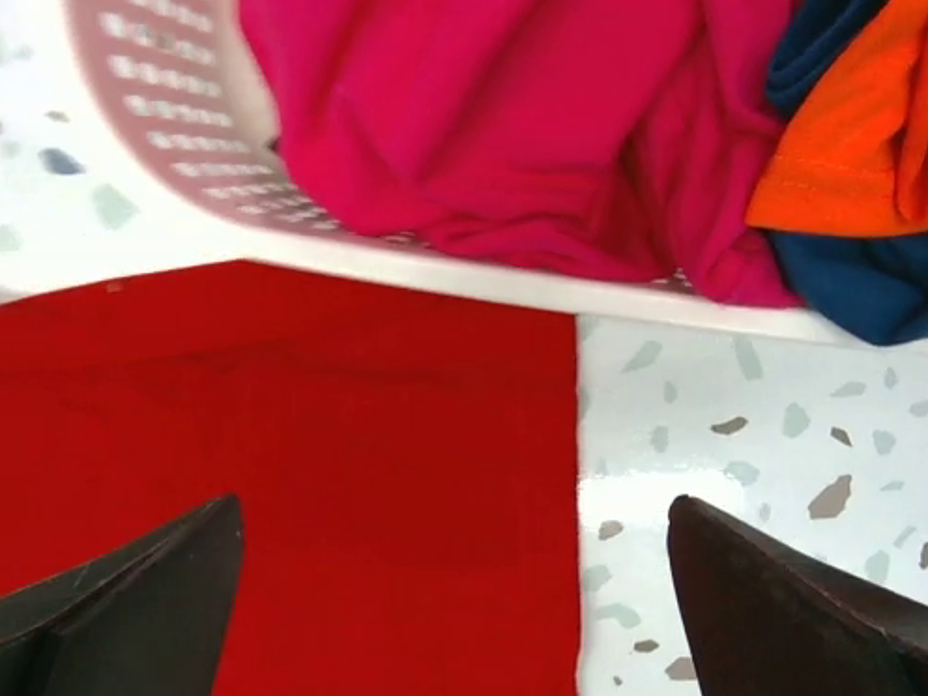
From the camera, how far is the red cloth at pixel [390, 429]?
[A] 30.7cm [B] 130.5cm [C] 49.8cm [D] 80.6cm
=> [A]
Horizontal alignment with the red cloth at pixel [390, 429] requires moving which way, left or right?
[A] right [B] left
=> [B]
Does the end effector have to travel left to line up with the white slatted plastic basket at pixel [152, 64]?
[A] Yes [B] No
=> [A]
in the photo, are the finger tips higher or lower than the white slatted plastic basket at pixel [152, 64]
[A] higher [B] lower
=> [B]
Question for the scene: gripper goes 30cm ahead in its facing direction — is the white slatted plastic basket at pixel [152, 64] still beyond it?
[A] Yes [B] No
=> [B]
